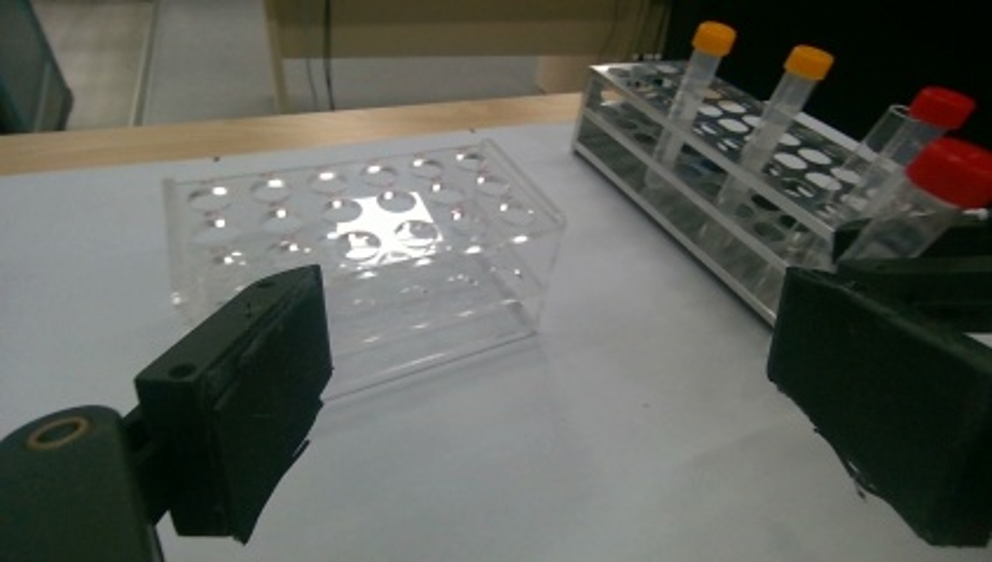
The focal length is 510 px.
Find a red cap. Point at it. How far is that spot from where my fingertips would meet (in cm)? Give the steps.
Where the fingertips would meet: at (540, 290), depth ≈ 11.2 cm
Red cap: at (941, 106), depth ≈ 22.4 cm
Ahead = object depth - fingertip depth = 22.4 - 11.2 = 11.2 cm
Right of the fingertips ≈ 18.8 cm
Down from the fingertips ≈ -7.9 cm
Distance = sqrt(ahead^2 + right^2 + down^2) = sqrt(11.2^2 + 18.8^2 + (-7.9)^2) = 23.3 cm
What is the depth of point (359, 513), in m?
0.191
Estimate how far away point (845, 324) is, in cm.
8.0
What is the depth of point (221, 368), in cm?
6.4
